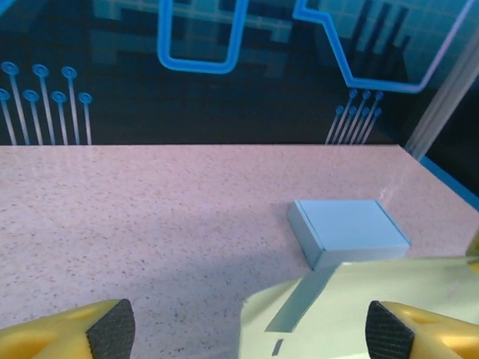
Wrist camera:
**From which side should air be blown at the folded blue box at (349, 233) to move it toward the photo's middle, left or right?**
right

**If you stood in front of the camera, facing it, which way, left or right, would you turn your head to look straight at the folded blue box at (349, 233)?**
left

